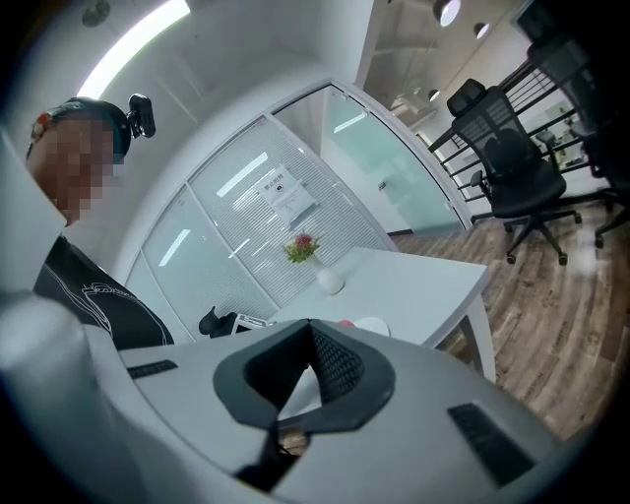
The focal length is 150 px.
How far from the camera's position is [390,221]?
2409mm

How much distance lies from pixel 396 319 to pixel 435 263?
0.582 ft

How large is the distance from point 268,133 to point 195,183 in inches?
36.60

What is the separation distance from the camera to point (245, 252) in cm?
126.9

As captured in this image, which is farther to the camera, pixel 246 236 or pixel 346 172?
pixel 346 172

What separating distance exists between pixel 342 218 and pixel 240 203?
0.93 meters

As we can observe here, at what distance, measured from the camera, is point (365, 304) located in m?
0.41

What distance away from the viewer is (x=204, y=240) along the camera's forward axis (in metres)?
1.27

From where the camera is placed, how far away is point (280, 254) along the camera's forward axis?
1.27m

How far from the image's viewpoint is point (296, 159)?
4.098 feet

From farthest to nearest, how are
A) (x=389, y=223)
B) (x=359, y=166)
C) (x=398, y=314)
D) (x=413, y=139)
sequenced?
(x=389, y=223)
(x=359, y=166)
(x=413, y=139)
(x=398, y=314)

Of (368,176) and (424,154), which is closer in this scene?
(424,154)

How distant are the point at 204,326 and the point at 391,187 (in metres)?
2.72

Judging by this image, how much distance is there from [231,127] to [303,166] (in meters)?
1.05

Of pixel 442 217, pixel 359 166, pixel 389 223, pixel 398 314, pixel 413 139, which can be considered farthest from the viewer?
pixel 389 223

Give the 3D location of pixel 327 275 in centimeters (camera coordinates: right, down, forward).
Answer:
(5.8, 11.3, 65.1)

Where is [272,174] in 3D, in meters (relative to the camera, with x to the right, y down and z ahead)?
(-0.384, -0.686, 1.251)

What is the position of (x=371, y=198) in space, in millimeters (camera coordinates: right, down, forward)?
(944, -844, 2284)

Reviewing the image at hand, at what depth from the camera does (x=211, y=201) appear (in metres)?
1.26

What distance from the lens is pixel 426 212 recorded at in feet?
5.46

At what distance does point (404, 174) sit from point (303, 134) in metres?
1.26

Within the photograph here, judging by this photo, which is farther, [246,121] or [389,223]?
[389,223]

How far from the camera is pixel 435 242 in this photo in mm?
1591
